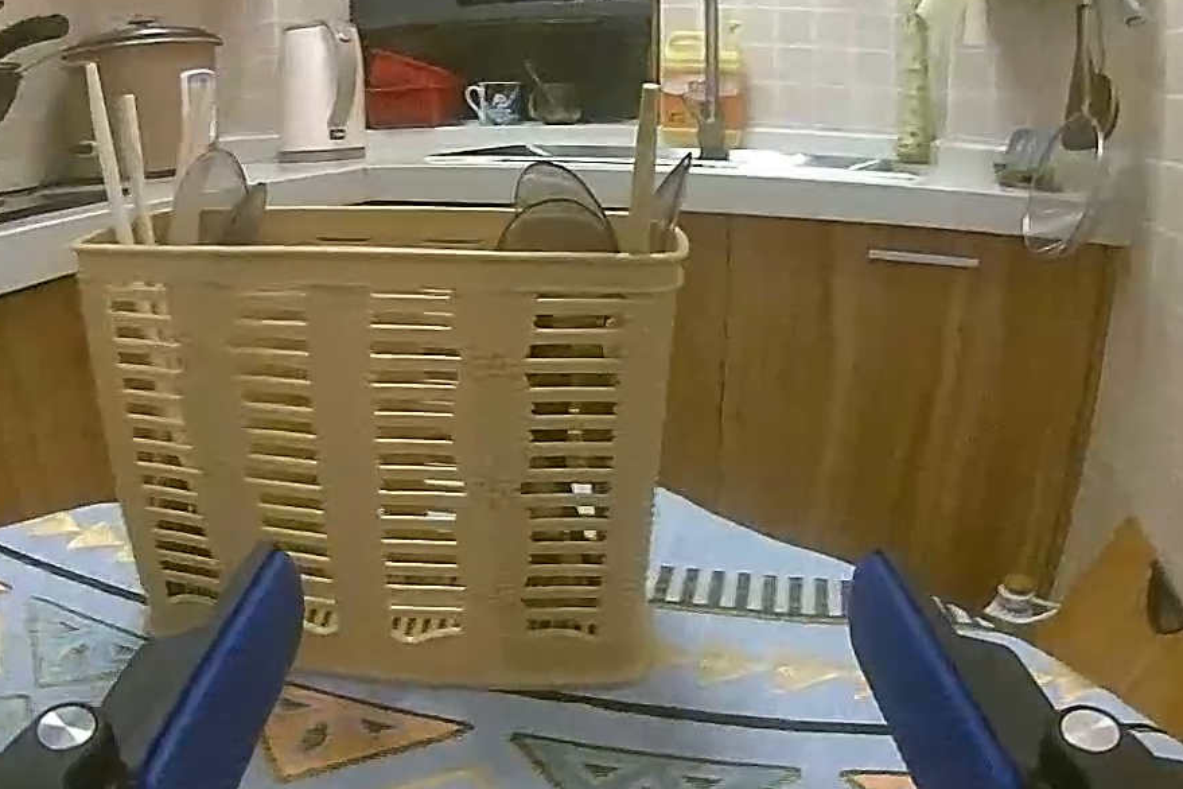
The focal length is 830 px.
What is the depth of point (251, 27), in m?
1.491
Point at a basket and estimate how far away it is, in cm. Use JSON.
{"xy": [385, 419], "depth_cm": 23.1}
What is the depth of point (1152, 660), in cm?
60.2
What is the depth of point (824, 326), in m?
1.037
